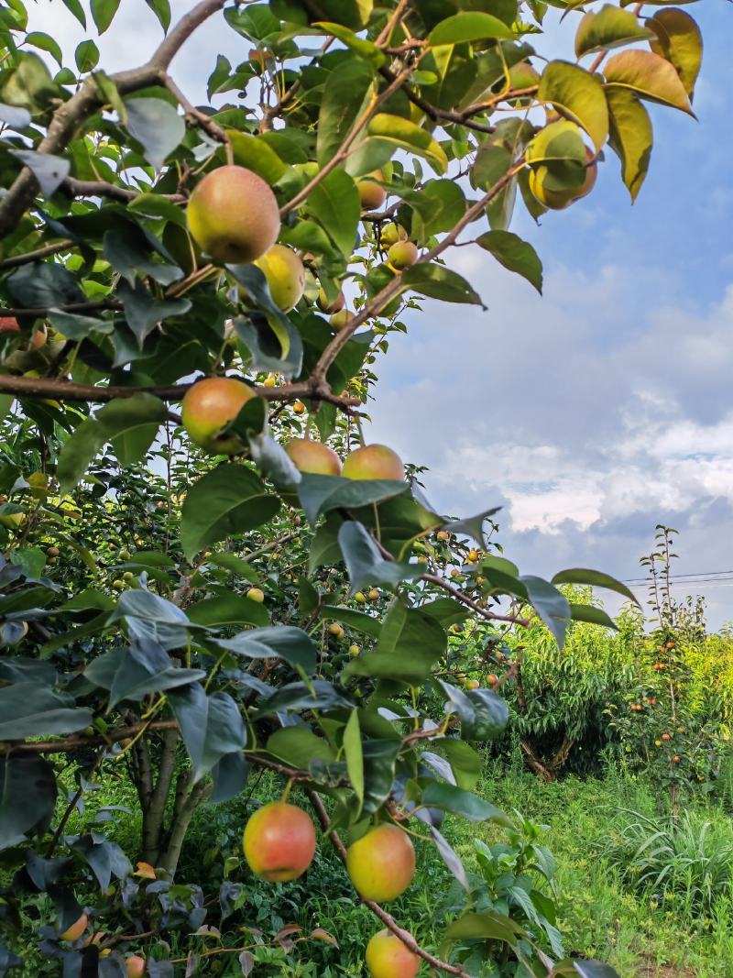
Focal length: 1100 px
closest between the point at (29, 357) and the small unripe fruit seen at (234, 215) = The small unripe fruit seen at (234, 215)
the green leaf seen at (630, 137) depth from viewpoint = 81.2 cm
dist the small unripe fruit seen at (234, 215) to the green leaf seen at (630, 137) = 31.3 cm
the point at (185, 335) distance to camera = 83.2 cm
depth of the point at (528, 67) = 82.2 cm
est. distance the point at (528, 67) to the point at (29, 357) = 46.1 cm
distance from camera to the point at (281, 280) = 81.6 cm
